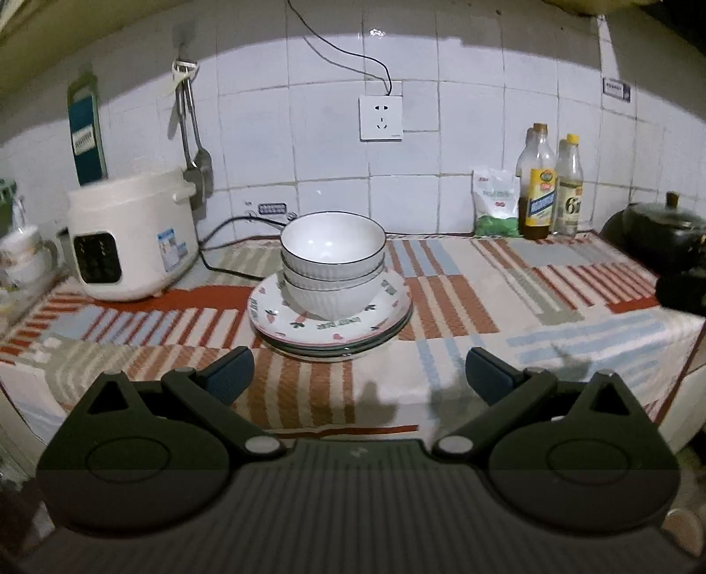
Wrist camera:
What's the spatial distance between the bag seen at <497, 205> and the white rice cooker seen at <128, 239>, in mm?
About 711 mm.

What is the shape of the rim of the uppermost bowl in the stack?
The rim of the uppermost bowl is round.

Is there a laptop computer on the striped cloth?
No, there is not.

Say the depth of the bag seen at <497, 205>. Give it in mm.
Estimated at 665 mm.

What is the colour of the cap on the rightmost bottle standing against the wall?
Yellow

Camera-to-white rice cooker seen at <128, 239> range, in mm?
425 mm, roughly.

